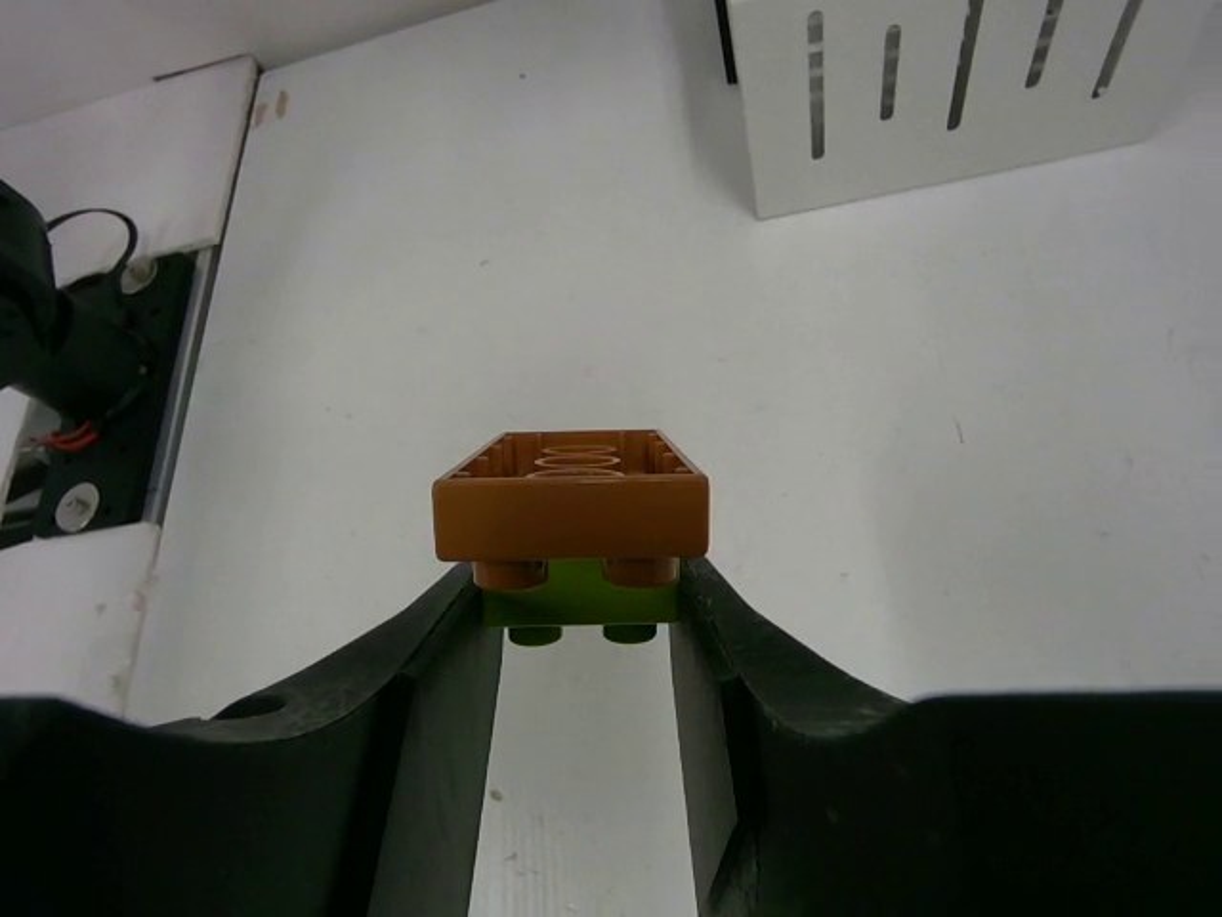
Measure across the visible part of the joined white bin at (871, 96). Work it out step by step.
Real size: about 19.7 cm
Edge pixels: (745, 108), (1167, 108)
Size in pixels = 1167 - 745 = 422 px
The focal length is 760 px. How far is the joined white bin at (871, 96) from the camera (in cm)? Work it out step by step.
Distance from the camera = focal length * real size / size in pixels = 760 * 19.7 / 422 = 35.5 cm
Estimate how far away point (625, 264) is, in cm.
41.4
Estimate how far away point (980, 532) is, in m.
0.310
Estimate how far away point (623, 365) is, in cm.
38.9
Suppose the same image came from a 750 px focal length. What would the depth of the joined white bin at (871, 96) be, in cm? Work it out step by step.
Distance from the camera = focal length * real size / size in pixels = 750 * 19.7 / 422 = 35.0 cm
